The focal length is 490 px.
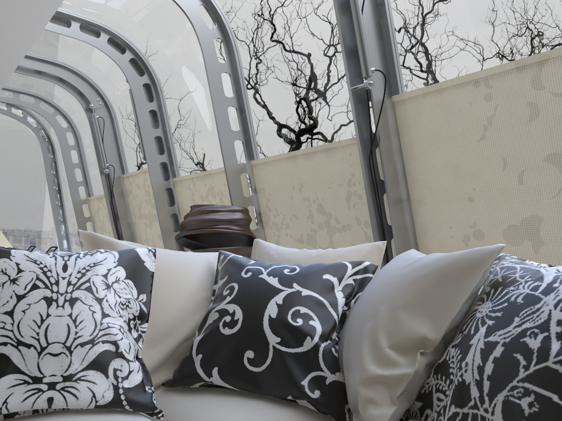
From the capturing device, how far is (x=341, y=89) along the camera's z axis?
3.42 m

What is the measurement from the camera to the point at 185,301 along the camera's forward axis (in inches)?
63.8

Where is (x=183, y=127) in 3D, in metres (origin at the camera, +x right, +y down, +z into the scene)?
(-1.05, -0.89, 5.23)

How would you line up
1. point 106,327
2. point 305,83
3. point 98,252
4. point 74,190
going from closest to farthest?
point 106,327, point 98,252, point 305,83, point 74,190

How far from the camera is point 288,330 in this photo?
141 cm

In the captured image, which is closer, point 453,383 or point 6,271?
point 453,383

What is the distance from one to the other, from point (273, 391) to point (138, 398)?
1.20 feet

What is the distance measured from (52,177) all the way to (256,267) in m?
8.58

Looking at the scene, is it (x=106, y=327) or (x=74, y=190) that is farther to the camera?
(x=74, y=190)

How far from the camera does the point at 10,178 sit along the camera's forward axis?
8946mm

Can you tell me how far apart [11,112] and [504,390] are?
890 centimetres

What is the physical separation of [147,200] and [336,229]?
3.27 m

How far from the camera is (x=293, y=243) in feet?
13.3

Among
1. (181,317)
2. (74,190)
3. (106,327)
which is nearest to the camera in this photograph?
(106,327)

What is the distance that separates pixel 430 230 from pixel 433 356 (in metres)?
1.90

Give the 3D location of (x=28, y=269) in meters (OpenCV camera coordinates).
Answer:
(-0.68, 0.16, 1.31)

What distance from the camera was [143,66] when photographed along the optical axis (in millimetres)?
5394

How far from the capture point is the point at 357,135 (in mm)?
2991

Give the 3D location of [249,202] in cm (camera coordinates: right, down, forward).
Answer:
(-28, -8, 432)

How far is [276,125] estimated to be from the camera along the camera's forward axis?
159 inches

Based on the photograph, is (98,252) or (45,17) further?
(45,17)

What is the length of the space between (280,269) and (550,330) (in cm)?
84

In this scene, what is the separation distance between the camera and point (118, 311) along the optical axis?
1.35 meters
